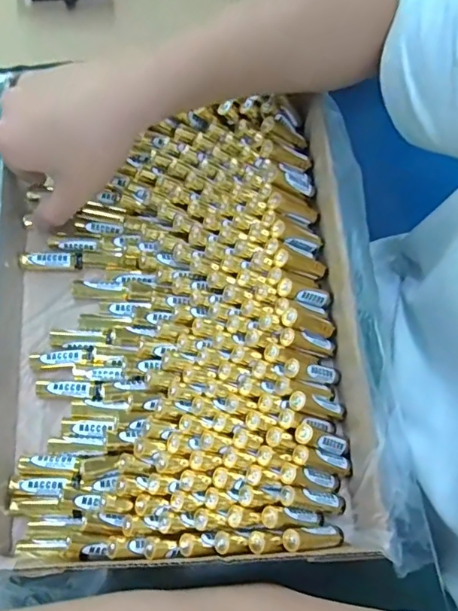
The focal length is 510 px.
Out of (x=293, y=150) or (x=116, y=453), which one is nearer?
(x=116, y=453)

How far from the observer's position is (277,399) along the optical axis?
0.363 metres

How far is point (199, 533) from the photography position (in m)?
0.323

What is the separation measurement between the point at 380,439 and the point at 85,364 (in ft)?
0.700

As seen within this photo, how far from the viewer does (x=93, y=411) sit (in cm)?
36.6

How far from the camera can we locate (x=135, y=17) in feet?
1.721

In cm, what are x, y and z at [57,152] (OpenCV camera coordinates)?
(-12.0, -10.2, 35.0)

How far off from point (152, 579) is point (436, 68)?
1.220ft

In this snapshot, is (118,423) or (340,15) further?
(340,15)

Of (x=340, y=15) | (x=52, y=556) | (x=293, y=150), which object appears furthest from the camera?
(x=293, y=150)

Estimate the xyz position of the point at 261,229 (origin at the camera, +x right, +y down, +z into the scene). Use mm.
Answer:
(21, -56, 410)

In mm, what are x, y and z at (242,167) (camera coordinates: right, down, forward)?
(7, -108, 431)

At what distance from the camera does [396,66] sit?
385 millimetres

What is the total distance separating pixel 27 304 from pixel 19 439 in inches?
4.29

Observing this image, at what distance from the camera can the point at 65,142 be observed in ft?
1.142

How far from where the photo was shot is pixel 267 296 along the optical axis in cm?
39.3

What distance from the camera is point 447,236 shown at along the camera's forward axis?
0.381 meters

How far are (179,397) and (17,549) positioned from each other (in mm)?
150

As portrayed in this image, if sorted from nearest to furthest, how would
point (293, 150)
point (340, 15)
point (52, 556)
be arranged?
point (52, 556)
point (340, 15)
point (293, 150)

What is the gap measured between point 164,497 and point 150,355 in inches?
3.97

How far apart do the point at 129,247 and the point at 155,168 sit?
0.075 metres

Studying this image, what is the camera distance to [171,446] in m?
0.345
